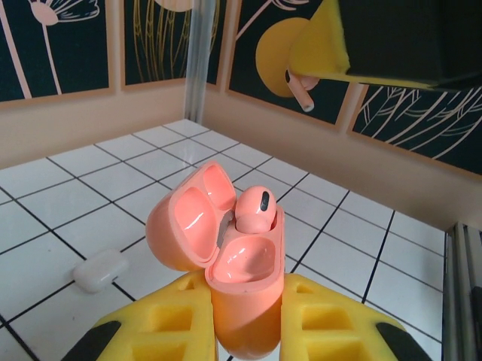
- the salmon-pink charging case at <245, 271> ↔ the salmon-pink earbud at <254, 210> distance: 0.024 m
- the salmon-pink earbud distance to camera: 0.103 m
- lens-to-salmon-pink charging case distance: 0.086 m
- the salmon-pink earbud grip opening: 0.015 m
